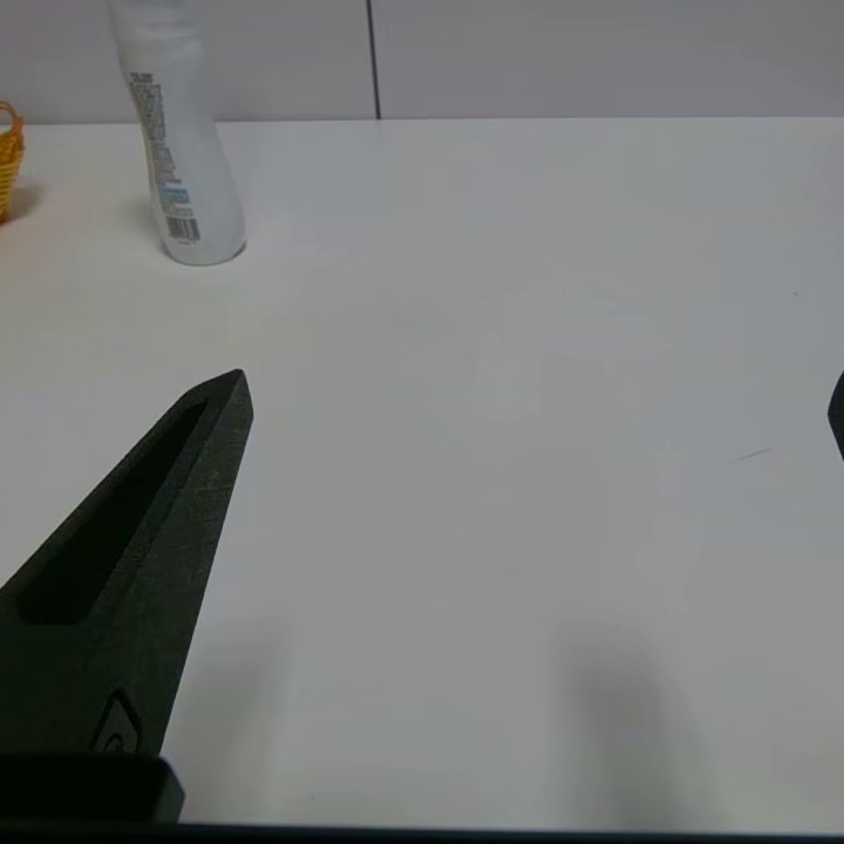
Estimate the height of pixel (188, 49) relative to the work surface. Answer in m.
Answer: 0.107 m
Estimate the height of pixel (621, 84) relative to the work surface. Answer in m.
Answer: 0.025 m
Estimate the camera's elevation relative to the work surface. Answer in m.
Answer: 0.188 m
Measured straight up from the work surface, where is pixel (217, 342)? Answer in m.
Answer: 0.000 m
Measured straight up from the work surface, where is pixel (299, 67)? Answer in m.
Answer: 0.040 m
